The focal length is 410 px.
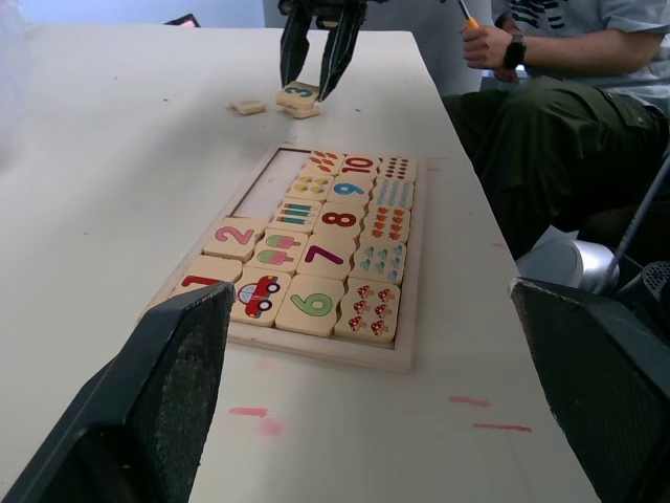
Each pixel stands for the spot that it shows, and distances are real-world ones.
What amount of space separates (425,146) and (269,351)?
247mm

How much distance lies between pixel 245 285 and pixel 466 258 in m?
0.127

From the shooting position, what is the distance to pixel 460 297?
0.710 feet

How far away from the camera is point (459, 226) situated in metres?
0.267

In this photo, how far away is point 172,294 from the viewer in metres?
0.205

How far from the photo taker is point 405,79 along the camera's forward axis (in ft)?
1.710

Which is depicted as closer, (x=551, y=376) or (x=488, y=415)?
(x=551, y=376)

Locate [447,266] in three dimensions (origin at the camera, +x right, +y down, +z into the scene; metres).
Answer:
(0.064, 0.009, 0.235)

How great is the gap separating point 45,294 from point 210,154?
171 mm

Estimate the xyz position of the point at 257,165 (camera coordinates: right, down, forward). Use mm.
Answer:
(-61, -67, 321)

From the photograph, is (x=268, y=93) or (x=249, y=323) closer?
(x=249, y=323)

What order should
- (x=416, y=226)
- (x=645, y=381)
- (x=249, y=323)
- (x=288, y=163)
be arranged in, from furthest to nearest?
(x=288, y=163)
(x=416, y=226)
(x=249, y=323)
(x=645, y=381)

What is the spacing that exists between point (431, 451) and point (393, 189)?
0.181 metres

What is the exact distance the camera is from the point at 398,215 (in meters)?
0.266

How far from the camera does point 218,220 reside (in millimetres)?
263

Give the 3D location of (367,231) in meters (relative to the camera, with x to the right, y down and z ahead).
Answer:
(0.019, -0.012, 0.250)

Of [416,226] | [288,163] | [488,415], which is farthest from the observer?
[288,163]

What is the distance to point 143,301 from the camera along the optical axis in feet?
0.677

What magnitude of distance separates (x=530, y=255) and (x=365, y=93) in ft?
0.848

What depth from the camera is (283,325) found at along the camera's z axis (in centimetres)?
19.0

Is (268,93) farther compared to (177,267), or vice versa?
(268,93)

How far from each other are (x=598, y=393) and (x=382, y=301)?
13.7 cm

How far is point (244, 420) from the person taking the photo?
15.9cm
